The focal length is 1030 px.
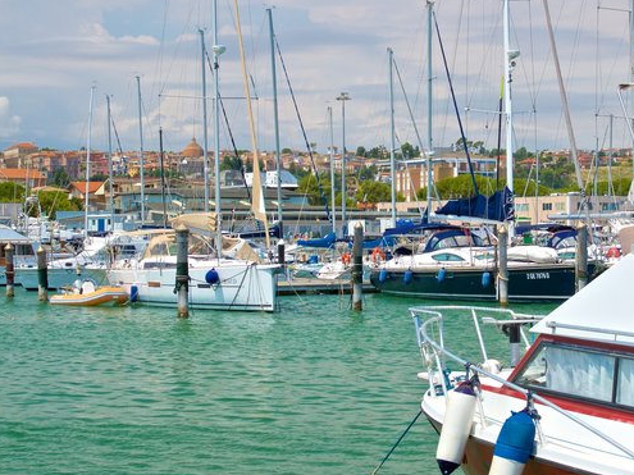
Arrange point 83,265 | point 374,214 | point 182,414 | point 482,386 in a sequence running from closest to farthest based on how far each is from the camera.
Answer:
point 482,386, point 182,414, point 83,265, point 374,214

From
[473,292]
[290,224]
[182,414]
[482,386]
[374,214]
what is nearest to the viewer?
[482,386]

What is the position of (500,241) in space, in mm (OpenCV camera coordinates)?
(6047, 129, 33746)

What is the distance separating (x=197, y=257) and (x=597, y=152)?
1607 cm

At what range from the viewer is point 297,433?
51.0ft

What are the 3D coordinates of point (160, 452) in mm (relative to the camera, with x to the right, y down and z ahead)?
(-2148, 2989, 14681)

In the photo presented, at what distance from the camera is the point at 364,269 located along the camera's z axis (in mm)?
41651

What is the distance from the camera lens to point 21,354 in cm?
2582

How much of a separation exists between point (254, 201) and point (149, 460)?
2140cm

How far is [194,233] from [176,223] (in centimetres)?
93

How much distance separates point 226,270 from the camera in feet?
110

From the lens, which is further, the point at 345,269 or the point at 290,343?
the point at 345,269

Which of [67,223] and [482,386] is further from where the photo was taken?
[67,223]

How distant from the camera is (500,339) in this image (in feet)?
75.2

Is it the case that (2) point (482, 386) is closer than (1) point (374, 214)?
Yes

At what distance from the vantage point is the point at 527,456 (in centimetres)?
831

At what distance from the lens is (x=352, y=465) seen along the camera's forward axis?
1337 centimetres

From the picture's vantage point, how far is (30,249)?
52.3 meters

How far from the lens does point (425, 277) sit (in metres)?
37.2

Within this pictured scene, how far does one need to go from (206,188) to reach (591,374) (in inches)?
1465

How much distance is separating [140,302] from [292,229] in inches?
1488

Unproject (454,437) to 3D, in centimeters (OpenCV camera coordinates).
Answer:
(121, 177, 904)

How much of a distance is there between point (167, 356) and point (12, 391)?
4.82 meters
